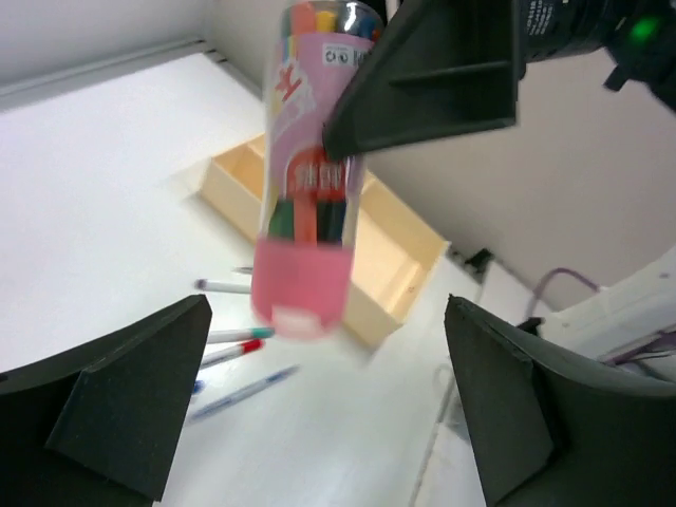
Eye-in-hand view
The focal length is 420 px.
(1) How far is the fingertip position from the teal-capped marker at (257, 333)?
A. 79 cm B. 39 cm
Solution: B
